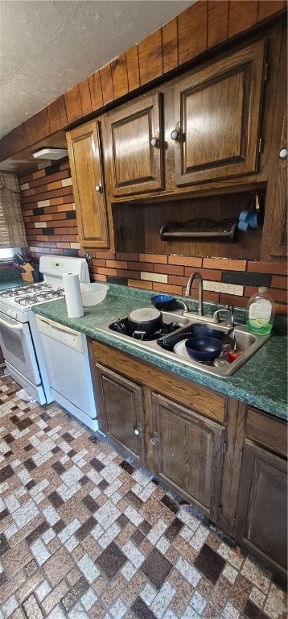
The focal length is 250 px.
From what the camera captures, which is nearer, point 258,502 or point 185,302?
point 258,502

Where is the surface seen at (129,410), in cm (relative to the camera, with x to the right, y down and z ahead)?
(-8, 56, 137)

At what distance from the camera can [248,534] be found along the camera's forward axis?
1.01m

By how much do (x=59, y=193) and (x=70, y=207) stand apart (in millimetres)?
203

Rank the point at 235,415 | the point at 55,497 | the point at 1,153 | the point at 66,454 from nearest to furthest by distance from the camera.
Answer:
the point at 235,415 → the point at 55,497 → the point at 66,454 → the point at 1,153

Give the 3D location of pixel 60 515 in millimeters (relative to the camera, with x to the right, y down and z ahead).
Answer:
(-440, 1086, 1317)

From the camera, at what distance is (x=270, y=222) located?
92 cm

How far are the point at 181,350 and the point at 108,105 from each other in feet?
4.34

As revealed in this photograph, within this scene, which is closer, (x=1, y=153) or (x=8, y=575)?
(x=8, y=575)

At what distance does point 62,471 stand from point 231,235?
1.70m

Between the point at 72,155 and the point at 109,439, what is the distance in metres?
1.92

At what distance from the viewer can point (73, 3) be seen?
0.89 m

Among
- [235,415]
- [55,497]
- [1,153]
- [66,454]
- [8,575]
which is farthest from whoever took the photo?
[1,153]

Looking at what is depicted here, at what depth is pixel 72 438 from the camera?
1799mm

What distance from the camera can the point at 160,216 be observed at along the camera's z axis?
64.7 inches

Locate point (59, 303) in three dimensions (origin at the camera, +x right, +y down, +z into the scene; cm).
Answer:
(-63, -4, 185)

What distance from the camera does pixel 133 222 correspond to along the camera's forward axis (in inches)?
66.3

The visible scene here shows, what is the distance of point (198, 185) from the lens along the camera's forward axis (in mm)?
1084

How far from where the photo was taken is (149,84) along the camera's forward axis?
43.8 inches

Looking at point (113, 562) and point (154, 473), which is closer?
point (113, 562)

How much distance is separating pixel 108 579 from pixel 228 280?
1.48 meters

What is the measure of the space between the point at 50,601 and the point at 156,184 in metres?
1.84

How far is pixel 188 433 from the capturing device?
109 centimetres
